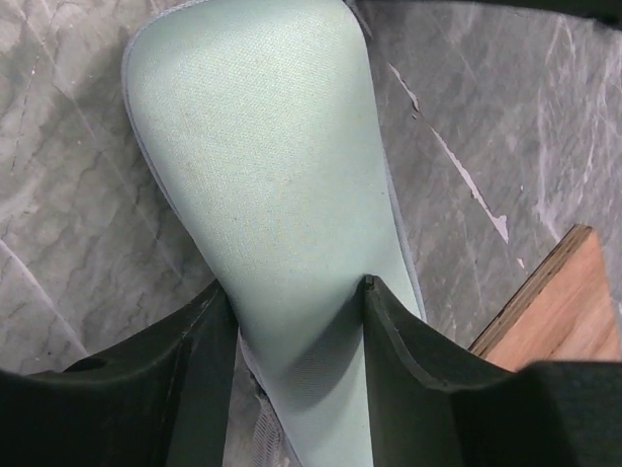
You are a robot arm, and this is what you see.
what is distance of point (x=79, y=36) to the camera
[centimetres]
13.1cm
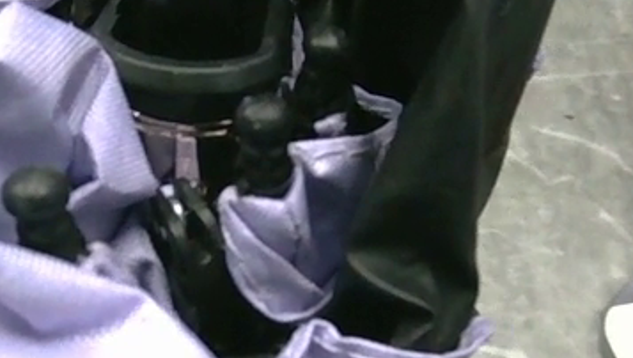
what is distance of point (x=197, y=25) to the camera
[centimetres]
7.8cm
